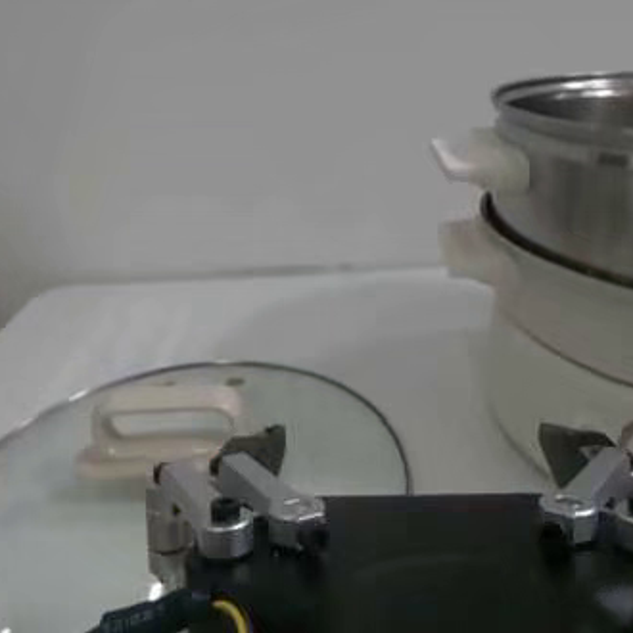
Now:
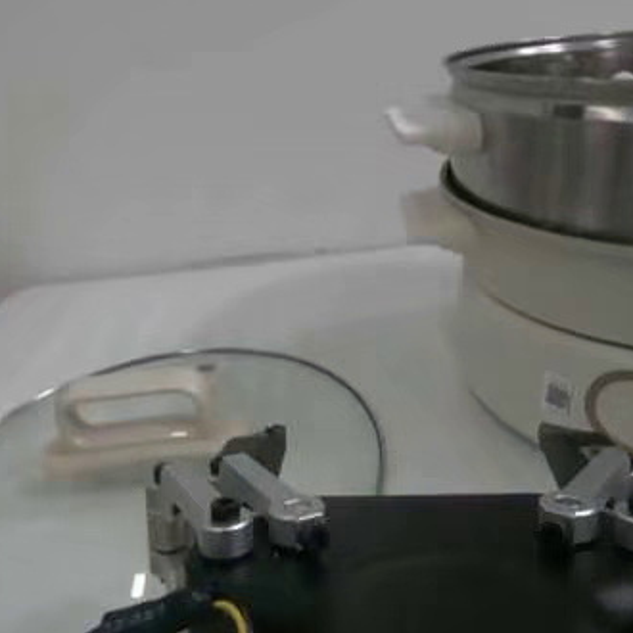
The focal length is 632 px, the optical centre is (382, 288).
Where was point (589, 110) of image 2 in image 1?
out of view
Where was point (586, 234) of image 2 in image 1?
[628, 283]
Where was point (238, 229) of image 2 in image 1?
[270, 242]
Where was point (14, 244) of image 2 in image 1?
[51, 244]
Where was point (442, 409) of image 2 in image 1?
[467, 439]
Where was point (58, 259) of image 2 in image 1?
[92, 262]
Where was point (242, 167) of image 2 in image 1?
[278, 182]
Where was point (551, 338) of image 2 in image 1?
[584, 380]
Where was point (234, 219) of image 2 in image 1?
[267, 232]
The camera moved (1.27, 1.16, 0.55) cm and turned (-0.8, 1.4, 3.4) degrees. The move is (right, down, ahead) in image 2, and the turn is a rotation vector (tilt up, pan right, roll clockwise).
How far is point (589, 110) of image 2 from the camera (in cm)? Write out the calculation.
Match in image 1: out of view, so can't triangulate
Depth by eye ≈ 27.5 cm
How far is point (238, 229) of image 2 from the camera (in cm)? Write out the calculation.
Match in image 1: (270, 242)
Lens distortion: small
Corrected for the turn = (270, 242) rotated by (0.8, -1.4, -3.4) degrees = (251, 240)
Disparity in x = 251 - 238 = 13 px
Pixels from centre = 251 - 382 = -131 px
Depth = (focal length × move right - pixels from centre × move ahead) / disparity = (632 × 1.27 - (-131) × 0.55) / 13 = (802.64 - (-72.05)) / 13 = 874.69 / 13 = 67.3 cm
